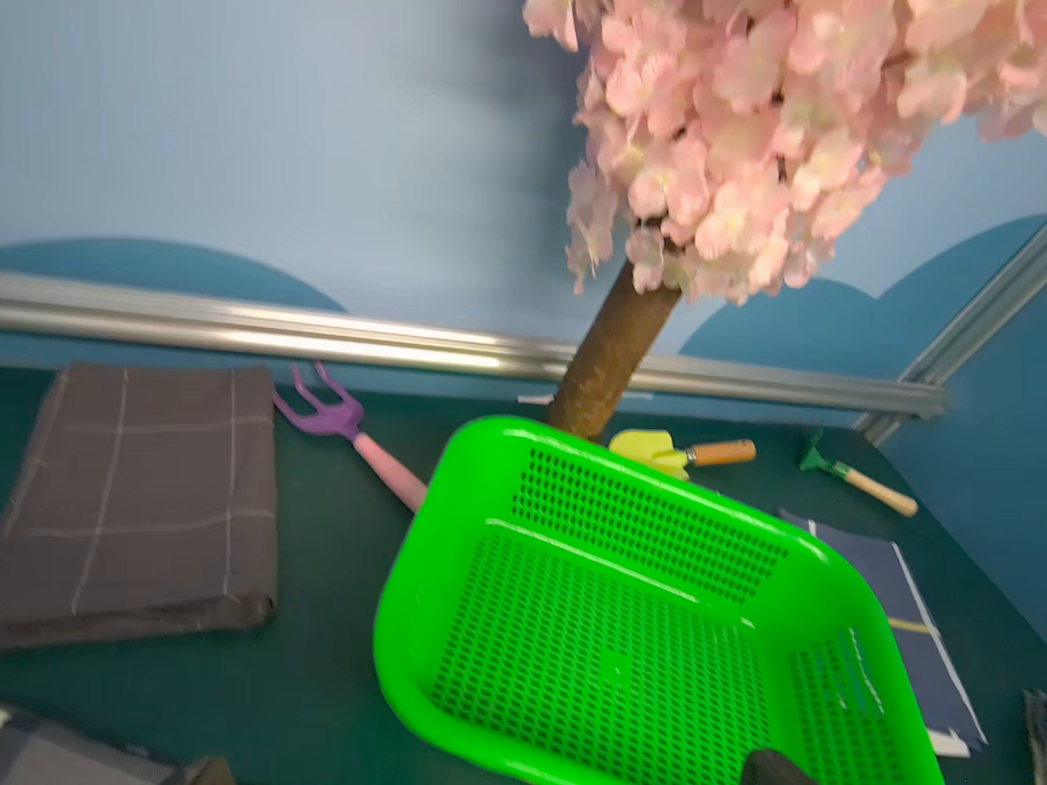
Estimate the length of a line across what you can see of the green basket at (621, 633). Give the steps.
Actual size ≈ 36.1 cm
Edges: (401, 552), (936, 762)
Apparent size = √((936 − 401)² + (762 − 552)²) = 575 px
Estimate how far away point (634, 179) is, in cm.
30.0
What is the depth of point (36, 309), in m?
0.41
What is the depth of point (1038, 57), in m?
0.25
